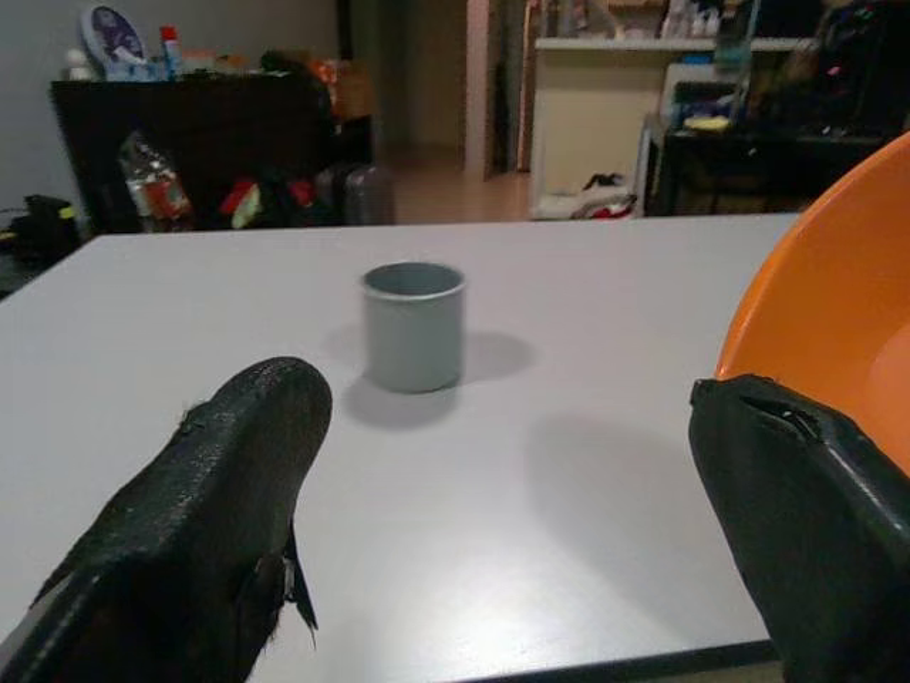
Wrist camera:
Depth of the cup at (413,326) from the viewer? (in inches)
14.9 in
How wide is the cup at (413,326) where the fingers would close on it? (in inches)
2.6 in
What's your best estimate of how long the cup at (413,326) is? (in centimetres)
10.0 cm
